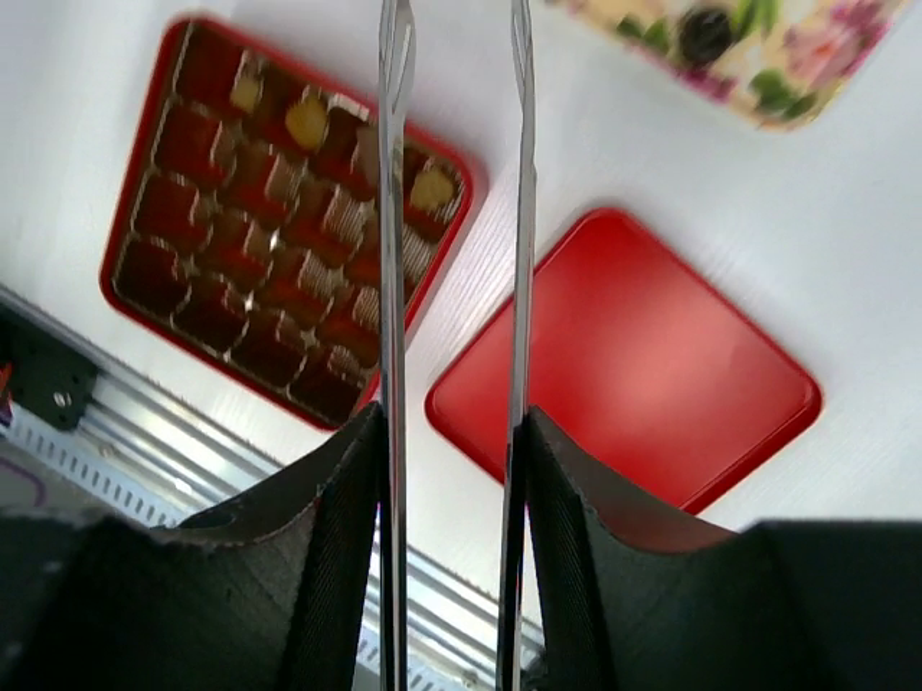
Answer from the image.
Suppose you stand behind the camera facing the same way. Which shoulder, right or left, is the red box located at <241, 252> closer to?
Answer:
Left.
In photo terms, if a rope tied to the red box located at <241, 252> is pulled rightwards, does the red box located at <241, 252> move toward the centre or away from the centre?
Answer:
Toward the centre.
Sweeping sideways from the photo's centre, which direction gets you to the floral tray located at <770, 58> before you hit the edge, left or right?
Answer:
Right.
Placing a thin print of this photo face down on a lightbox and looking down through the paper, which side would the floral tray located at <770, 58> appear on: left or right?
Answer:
Left.
